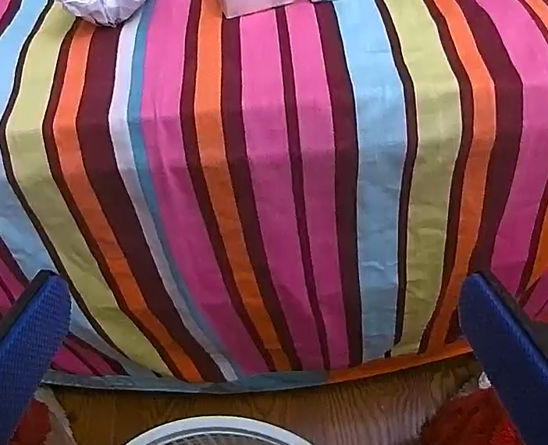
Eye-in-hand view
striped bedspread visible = yes
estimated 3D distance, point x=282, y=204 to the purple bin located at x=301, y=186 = not in view
